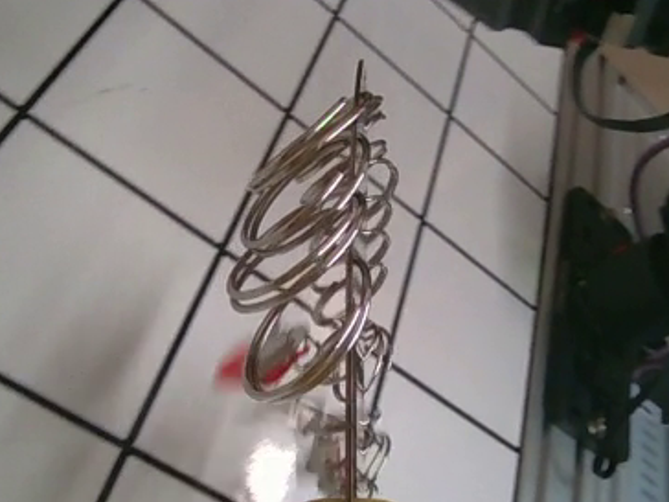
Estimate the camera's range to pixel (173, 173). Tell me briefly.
Depth: 330 millimetres.
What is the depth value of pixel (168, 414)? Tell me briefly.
281 millimetres or so.
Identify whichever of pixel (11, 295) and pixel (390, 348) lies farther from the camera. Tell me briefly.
Pixel (390, 348) is further.
